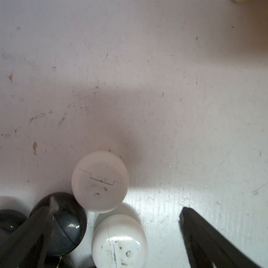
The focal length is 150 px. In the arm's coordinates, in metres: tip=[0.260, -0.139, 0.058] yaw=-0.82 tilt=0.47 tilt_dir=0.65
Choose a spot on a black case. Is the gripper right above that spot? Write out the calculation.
Black case: pixel (62, 223)
Spot straight below the gripper: (113, 198)
Gap right in the image ≈ -0.042 m
Gap up in the image ≈ -0.020 m
Image right, in the arm's axes = (cos(yaw), sin(yaw)) = (cos(-0.82), sin(-0.82)) = (0.682, -0.731)
Image up, in the arm's axes = (-sin(yaw), cos(yaw)) = (0.731, 0.682)
Move = gap right × image right + gap up × image up = -0.042 × (0.682, -0.731) + (-0.020) × (0.731, 0.682) = (-0.043, 0.017) m
Goal = tip + move = (0.260, -0.139) + (-0.043, 0.017) = (0.217, -0.122) m
Length of the move = √((-0.043)² + 0.017²) = 0.046 m
Lined up (within 0.02 m)? 0.046 ≥ 0.02, so no
